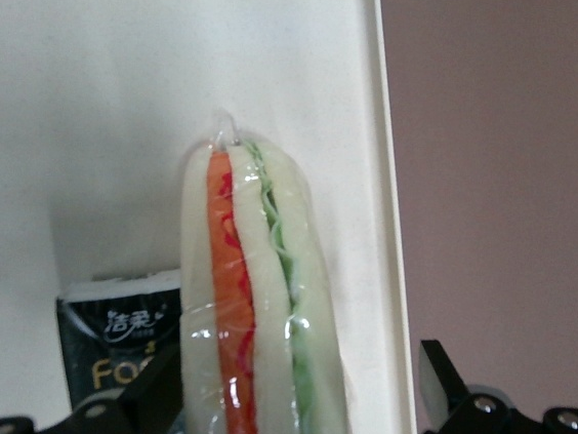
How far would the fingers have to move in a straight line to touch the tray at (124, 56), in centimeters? 15.1 centimeters.
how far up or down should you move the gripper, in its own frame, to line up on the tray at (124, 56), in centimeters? Up by 11.8 centimeters.
